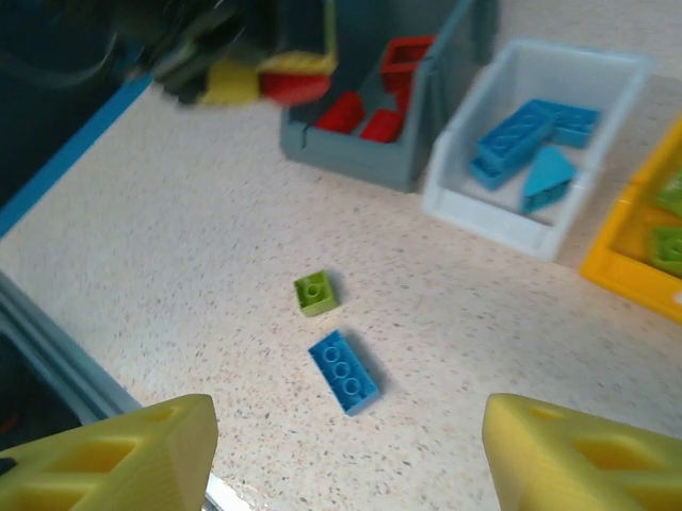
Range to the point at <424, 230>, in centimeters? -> 40.4 cm
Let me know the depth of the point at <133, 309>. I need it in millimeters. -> 457 mm
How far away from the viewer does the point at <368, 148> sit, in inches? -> 15.5 in
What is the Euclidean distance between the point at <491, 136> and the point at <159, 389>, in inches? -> 15.5 in
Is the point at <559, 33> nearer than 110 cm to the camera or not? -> Yes
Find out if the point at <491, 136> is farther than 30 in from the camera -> No
